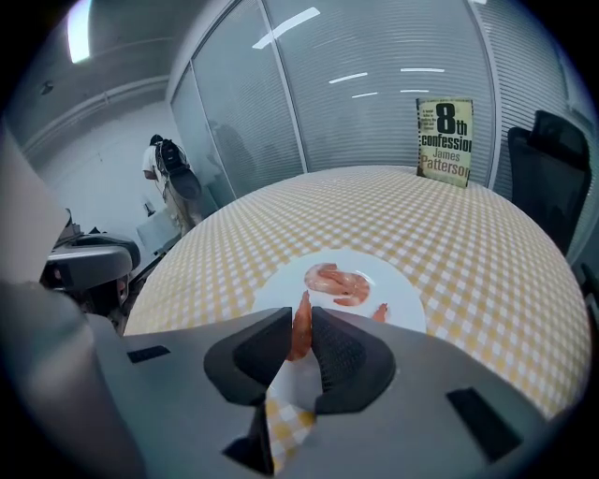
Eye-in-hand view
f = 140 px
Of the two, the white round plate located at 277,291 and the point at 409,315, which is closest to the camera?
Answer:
The point at 409,315.
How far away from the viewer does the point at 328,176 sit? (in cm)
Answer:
55.2 centimeters.
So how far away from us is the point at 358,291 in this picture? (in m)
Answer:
0.123 meters.
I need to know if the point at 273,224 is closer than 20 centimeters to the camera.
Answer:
No.
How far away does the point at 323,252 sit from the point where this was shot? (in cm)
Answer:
17.6 centimeters.
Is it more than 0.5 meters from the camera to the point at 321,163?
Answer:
Yes.
